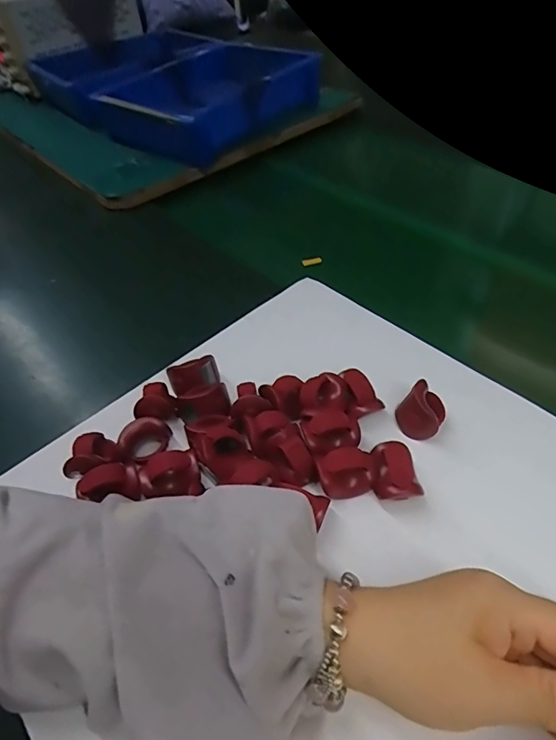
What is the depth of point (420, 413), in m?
0.323
